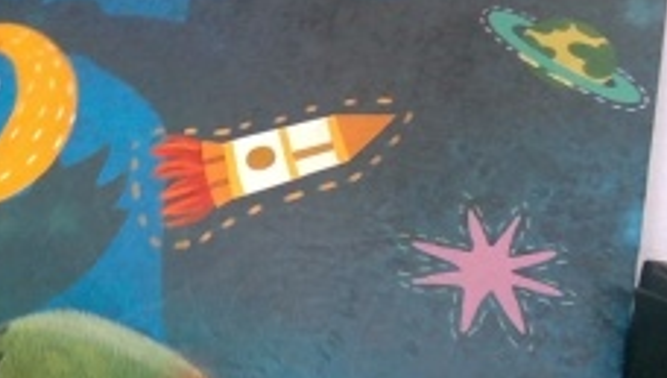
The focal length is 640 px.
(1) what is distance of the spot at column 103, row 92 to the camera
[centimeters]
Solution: The spot at column 103, row 92 sits about 10.9 cm away.
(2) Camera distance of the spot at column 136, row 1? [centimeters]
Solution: About 12.4 cm.
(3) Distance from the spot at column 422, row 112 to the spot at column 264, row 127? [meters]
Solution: Around 0.026 m.
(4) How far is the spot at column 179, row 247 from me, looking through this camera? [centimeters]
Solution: About 9.3 cm from the camera.
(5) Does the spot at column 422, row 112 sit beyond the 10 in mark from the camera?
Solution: no
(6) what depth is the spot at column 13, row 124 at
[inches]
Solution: Approximately 4.1 in.
